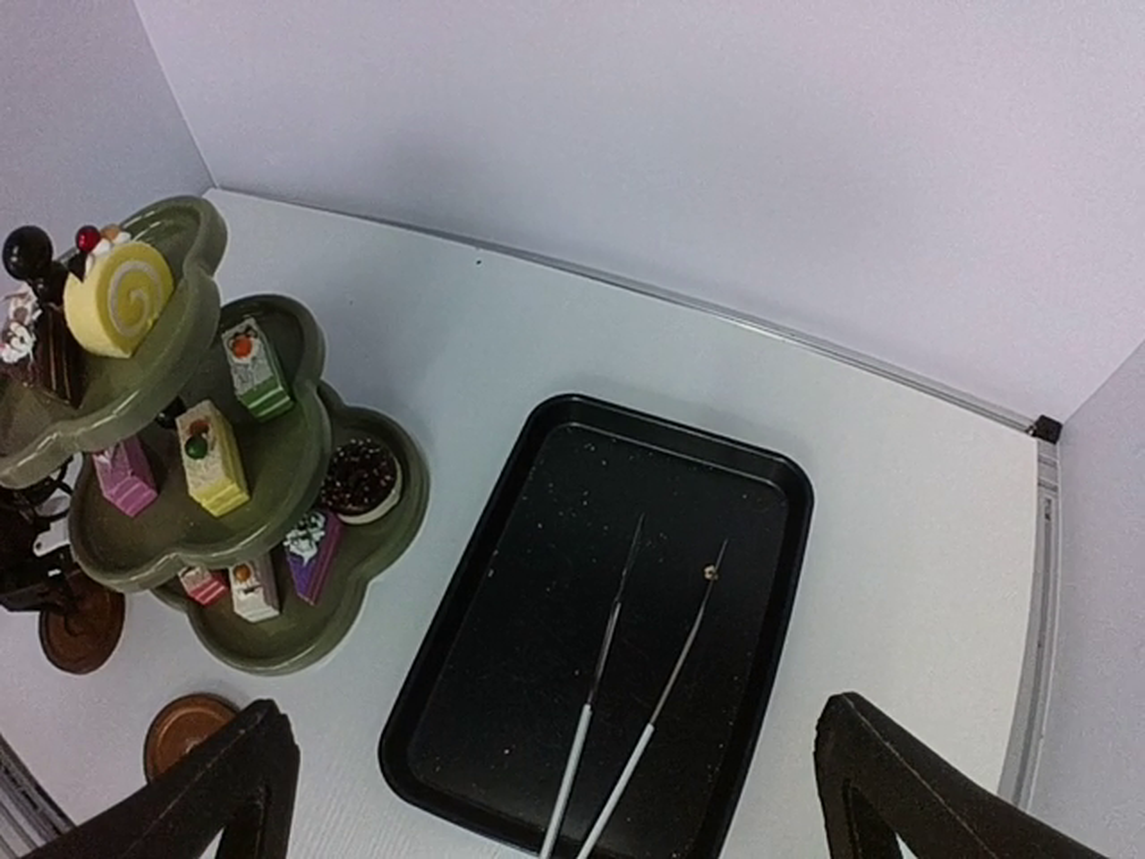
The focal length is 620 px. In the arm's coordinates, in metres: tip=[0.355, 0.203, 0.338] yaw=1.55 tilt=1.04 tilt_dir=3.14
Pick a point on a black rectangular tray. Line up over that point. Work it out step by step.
Black rectangular tray: at (478, 732)
Going straight down, the gripper lands at: (574, 777)
Gap right in the image ~ -0.067 m
Gap up in the image ~ 0.032 m
Image right, in the arm's axes = (cos(yaw), sin(yaw)) = (cos(1.55), sin(1.55)) = (0.021, 1.000)
Image up, in the arm's axes = (-sin(yaw), cos(yaw)) = (-1.000, 0.021)
Move = gap right * image right + gap up * image up = -0.067 * (0.021, 1.000) + 0.032 * (-1.000, 0.021) = (-0.033, -0.066) m
New position = tip + move = (0.355, 0.203) + (-0.033, -0.066) = (0.322, 0.137) m
Length of the move = sqrt((-0.033)**2 + (-0.066)**2) = 0.074 m
Already lined up (within 0.02 m)? 0.074 >= 0.02, so no
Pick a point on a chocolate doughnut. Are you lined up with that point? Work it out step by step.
Chocolate doughnut: at (364, 475)
Going straight down, the gripper lands at: (574, 777)
Gap right in the image ~ -0.162 m
Gap up in the image ~ 0.223 m
Image right, in the arm's axes = (cos(yaw), sin(yaw)) = (cos(1.55), sin(1.55)) = (0.021, 1.000)
Image up, in the arm's axes = (-sin(yaw), cos(yaw)) = (-1.000, 0.021)
Move = gap right * image right + gap up * image up = -0.162 * (0.021, 1.000) + 0.223 * (-1.000, 0.021) = (-0.226, -0.157) m
New position = tip + move = (0.355, 0.203) + (-0.226, -0.157) = (0.129, 0.046) m
Length of the move = sqrt((-0.226)**2 + (-0.157)**2) = 0.275 m
Lined up (within 0.02 m)? 0.275 >= 0.02, so no
